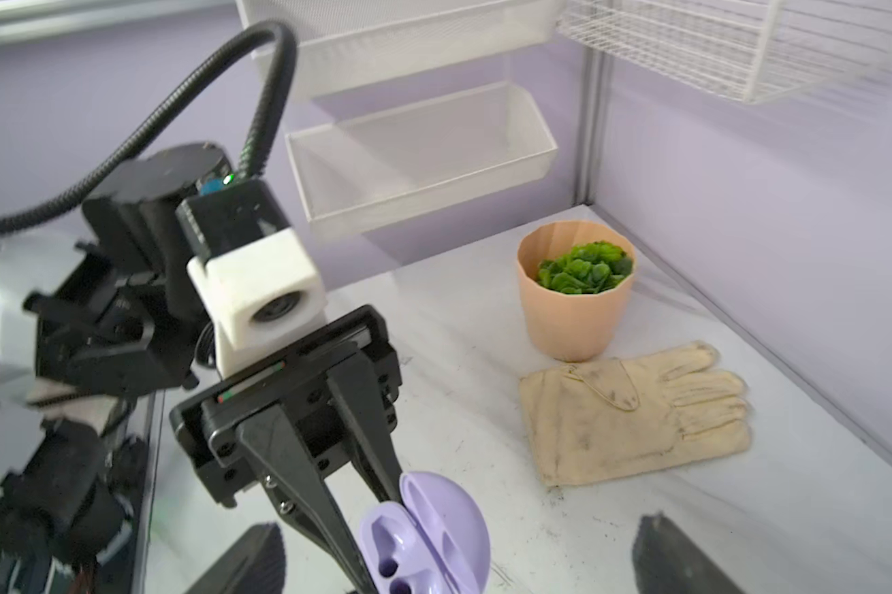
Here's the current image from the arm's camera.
I'd like the distance from the camera to the lilac charging case. Report lengths in mm.

160

The beige glove — how wide is it in reality? Report lengths in mm.

126

Say the depth of the beige glove. Report lengths in mm.

509

how long is the beige glove actually, not in the image
Report lengths in mm.

243

